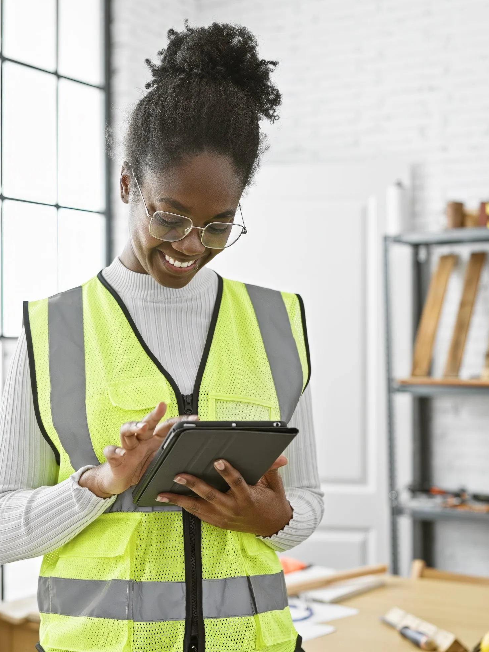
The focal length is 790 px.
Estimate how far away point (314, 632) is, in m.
2.01
